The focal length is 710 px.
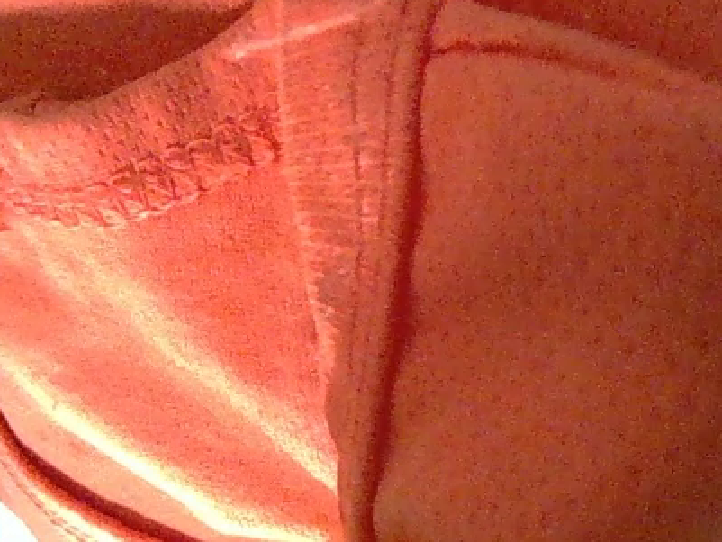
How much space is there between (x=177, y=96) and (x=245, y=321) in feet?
0.09

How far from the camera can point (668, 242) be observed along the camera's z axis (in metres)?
0.05

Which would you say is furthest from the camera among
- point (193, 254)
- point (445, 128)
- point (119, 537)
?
point (119, 537)

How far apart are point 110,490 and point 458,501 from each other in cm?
8.8

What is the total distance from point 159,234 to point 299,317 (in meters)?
0.02

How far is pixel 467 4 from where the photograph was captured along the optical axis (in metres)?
0.06

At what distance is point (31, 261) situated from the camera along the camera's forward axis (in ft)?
0.33

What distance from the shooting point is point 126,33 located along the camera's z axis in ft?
0.29

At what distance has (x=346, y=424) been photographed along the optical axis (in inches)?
2.91

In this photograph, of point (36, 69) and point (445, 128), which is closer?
point (445, 128)

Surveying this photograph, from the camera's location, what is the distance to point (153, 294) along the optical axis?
0.304 feet

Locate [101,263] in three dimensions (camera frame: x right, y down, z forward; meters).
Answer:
(-0.033, -0.001, 0.094)

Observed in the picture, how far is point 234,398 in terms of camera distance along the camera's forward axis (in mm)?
96

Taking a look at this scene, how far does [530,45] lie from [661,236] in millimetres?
18

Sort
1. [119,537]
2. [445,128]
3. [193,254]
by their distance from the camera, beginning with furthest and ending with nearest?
1. [119,537]
2. [193,254]
3. [445,128]

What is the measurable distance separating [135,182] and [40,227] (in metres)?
0.02

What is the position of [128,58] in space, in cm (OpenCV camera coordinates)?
(-2.8, -2.6, 8.9)

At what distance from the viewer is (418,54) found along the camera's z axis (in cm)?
6.0

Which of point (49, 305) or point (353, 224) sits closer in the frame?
point (353, 224)

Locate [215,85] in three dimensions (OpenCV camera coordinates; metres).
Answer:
(-0.015, -0.019, 0.075)

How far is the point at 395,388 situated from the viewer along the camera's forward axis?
0.07m
